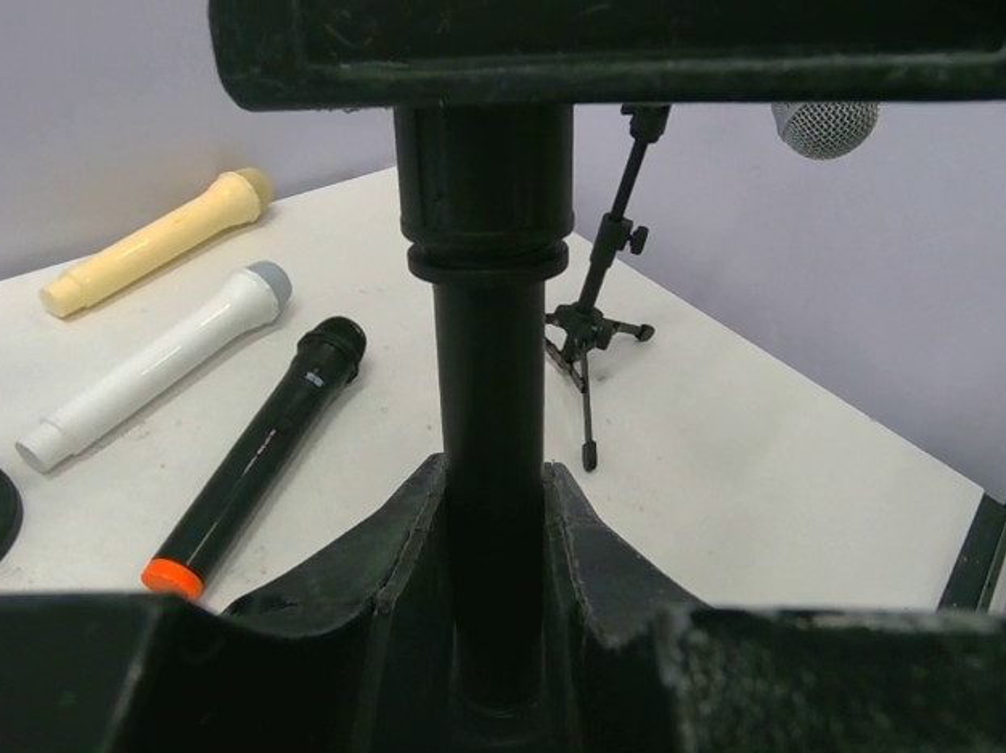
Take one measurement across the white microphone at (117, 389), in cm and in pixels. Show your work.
Actual size ≈ 22.9 cm
Edges: (22, 455), (286, 274)
Size in the image = √((286 - 22)² + (455 - 274)²) = 320 px
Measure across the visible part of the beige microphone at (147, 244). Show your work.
Actual size ≈ 23.1 cm
Edges: (41, 301), (268, 181)
Size in the image = √((268 - 41)² + (301 - 181)²) = 257 px
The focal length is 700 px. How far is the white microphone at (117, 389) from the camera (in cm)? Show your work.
Depth = focal length × actual size / size in the image = 700 × 22.9 / 320 = 50.1 cm
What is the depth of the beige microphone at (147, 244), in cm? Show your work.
Depth = focal length × actual size / size in the image = 700 × 23.1 / 257 = 62.9 cm
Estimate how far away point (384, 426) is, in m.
0.534
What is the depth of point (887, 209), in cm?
63.2
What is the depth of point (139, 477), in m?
0.456
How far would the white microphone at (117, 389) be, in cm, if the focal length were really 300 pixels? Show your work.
Depth = focal length × actual size / size in the image = 300 × 22.9 / 320 = 21.5 cm
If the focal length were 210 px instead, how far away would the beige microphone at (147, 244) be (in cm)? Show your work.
Depth = focal length × actual size / size in the image = 210 × 23.1 / 257 = 18.9 cm
